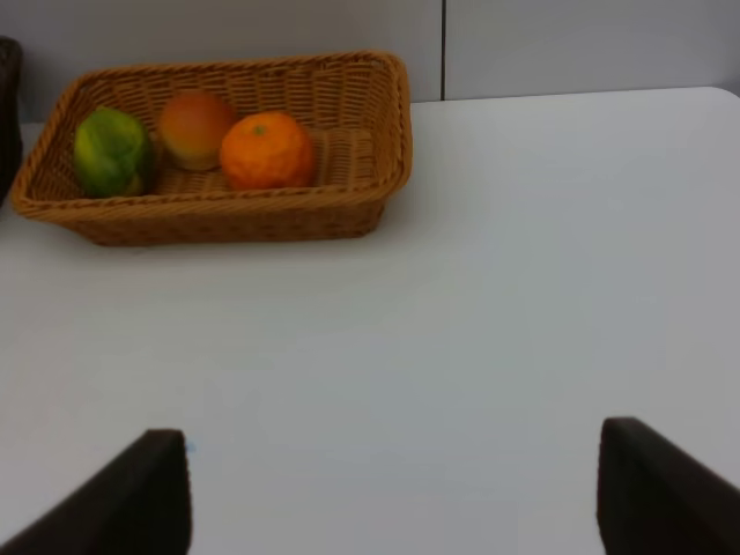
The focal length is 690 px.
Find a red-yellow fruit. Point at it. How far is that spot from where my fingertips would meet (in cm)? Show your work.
Where the fingertips would meet: pixel (395, 461), depth ≈ 12.0 cm
Red-yellow fruit: pixel (193, 124), depth ≈ 59.0 cm
Forward = object depth - fingertip depth = 59.0 - 12.0 = 47.0 cm
Right of the fingertips ≈ -15.2 cm
Down from the fingertips ≈ -16.4 cm
Straight-line distance = √(forward² + right² + down²) = √(47.0² + (-15.2)² + (-16.4)²) = 52.0 cm
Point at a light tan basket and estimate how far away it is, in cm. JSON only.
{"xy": [230, 215], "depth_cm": 51.0}
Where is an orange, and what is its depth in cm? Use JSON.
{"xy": [267, 152], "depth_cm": 53.5}
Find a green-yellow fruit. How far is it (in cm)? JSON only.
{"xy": [111, 152], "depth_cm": 53.9}
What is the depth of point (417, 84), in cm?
66.4
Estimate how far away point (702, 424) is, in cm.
41.2
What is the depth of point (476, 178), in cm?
59.4
